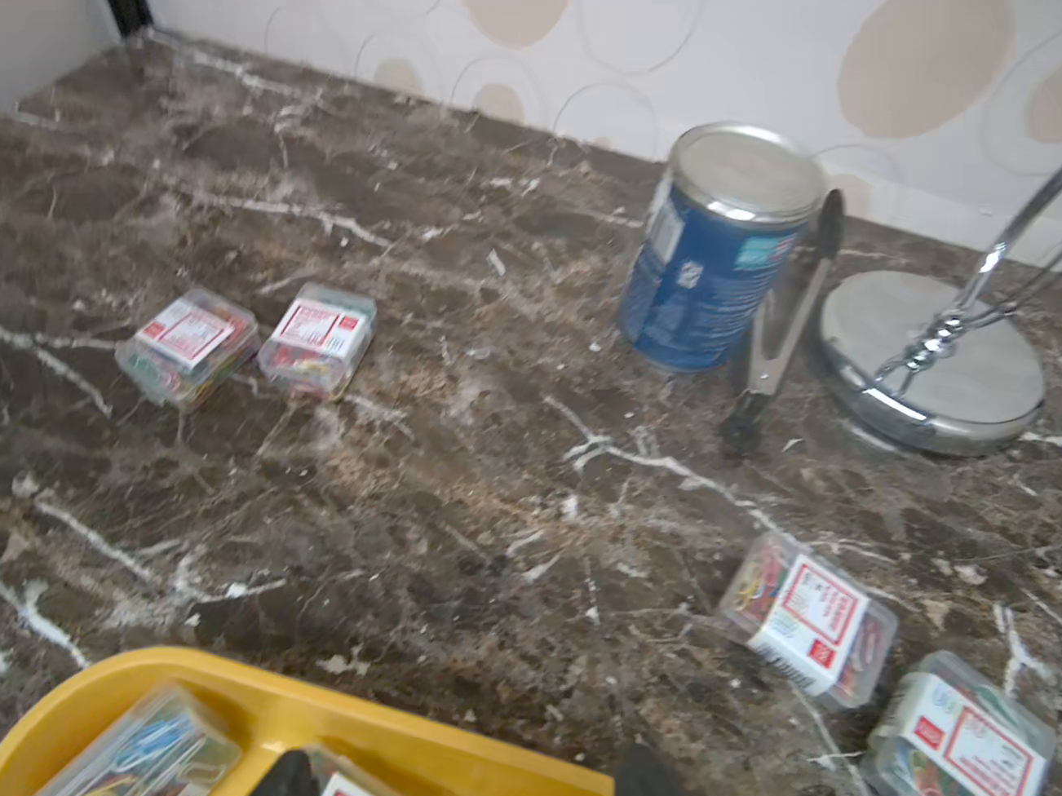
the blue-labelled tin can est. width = 0.079 m.
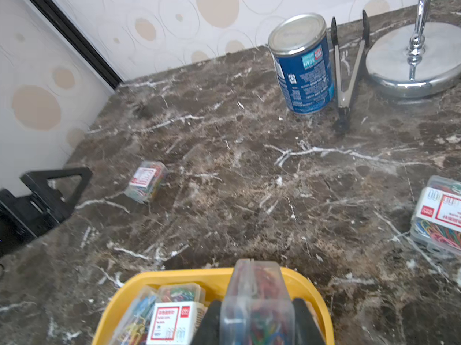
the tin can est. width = 0.079 m.
